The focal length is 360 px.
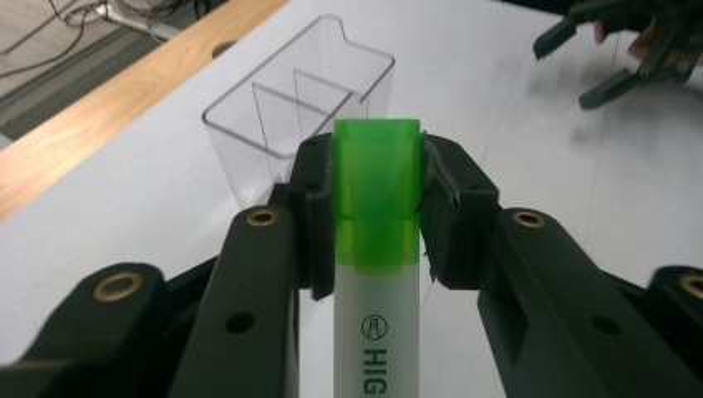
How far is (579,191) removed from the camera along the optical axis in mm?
298

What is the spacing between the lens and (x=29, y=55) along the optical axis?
136.4 centimetres

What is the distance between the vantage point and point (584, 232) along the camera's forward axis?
10.81 inches

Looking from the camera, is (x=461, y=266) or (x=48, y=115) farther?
(x=48, y=115)

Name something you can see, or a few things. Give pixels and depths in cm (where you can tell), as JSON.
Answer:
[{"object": "clear plastic box", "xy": [249, 125]}, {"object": "highlighter", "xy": [377, 194]}, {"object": "white table", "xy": [513, 150], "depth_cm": 32.4}]

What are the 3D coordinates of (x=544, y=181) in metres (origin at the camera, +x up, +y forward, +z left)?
(0.015, 0.304, -0.163)

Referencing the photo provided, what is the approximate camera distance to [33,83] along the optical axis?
1.27 meters

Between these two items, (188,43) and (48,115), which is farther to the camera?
(48,115)

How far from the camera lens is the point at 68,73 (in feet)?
4.30

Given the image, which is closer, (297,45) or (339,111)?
(339,111)

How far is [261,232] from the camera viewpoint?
0.241ft

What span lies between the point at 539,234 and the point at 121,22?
184.4cm

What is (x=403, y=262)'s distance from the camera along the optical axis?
0.10 meters

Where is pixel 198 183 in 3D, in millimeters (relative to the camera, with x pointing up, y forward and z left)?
(13, 294, 126)

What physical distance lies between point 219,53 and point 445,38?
27.0 centimetres

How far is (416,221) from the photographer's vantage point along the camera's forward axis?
0.10 meters

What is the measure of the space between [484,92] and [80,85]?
1463 millimetres

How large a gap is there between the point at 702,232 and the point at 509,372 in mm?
318
